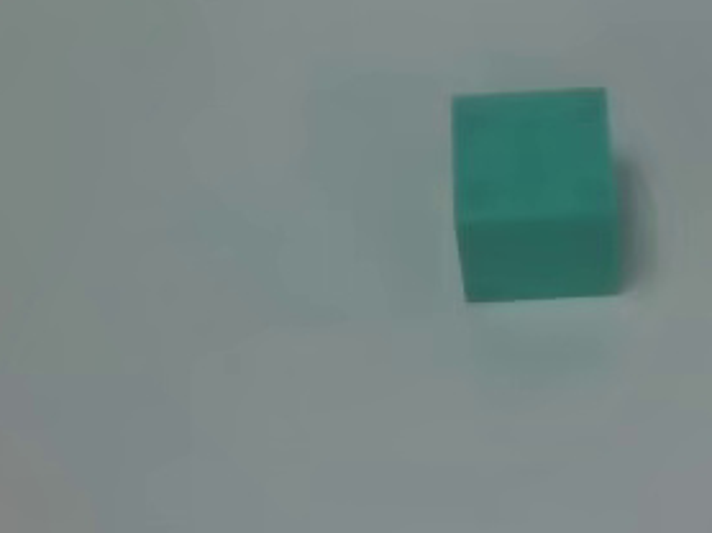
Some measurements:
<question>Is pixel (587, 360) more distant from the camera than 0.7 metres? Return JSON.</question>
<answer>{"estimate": false}</answer>
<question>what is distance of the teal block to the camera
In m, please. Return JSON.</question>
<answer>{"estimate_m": 0.393}</answer>
